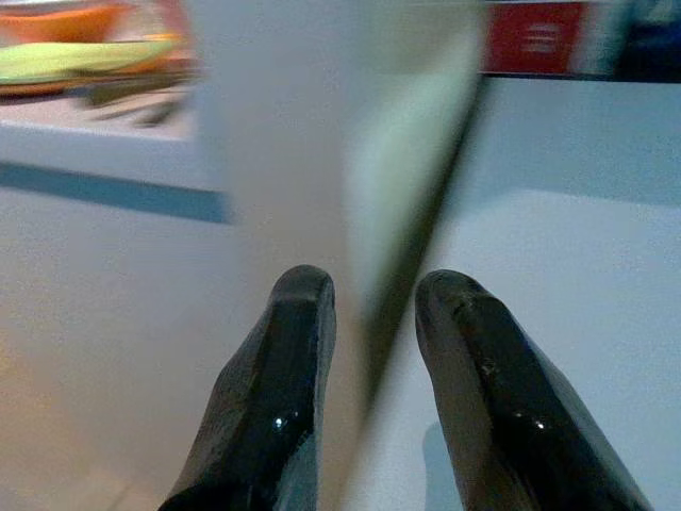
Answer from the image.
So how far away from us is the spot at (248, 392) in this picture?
~6.1 centimetres
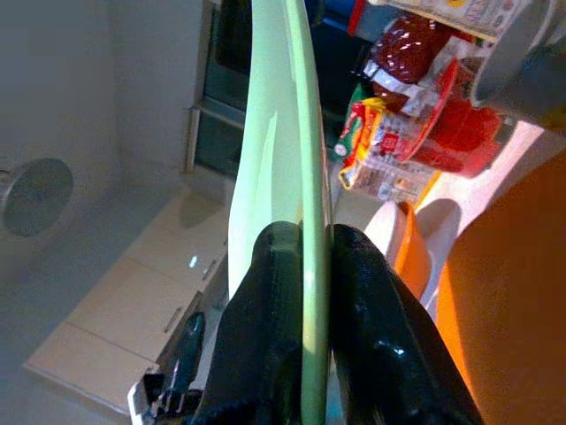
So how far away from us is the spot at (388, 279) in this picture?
~6.6 centimetres
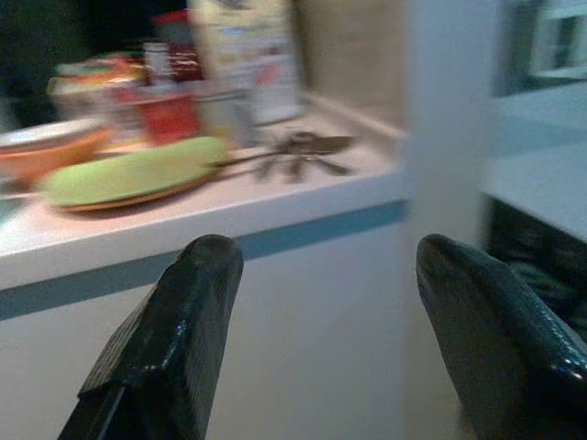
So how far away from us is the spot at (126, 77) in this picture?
~69.6 centimetres
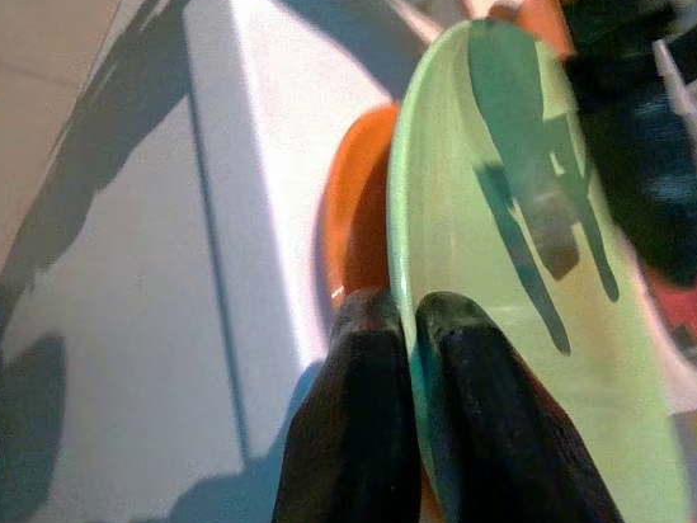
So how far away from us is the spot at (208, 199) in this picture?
~19.2 centimetres
